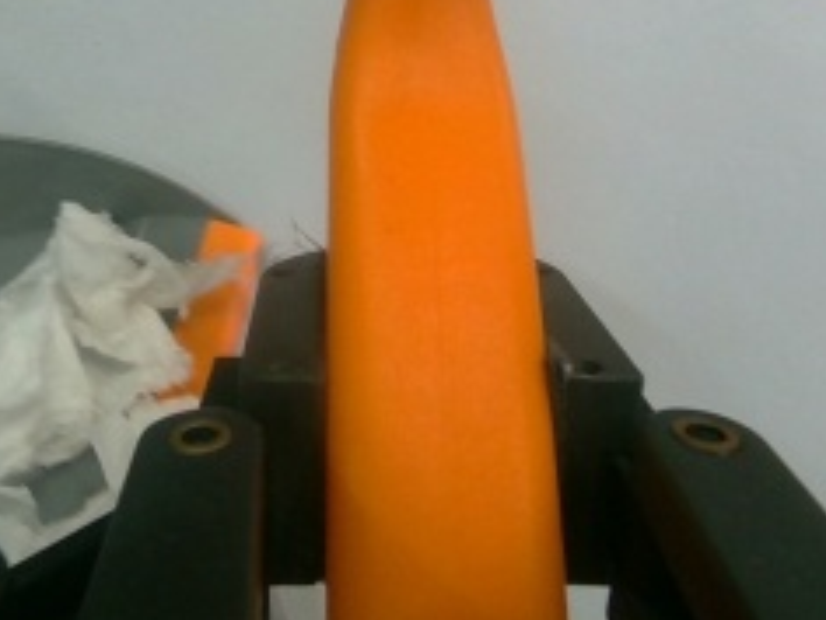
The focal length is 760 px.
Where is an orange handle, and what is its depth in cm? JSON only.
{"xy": [446, 513], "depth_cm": 7.2}
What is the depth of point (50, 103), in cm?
26.3
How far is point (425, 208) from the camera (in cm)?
8.6
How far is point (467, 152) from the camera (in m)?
0.089
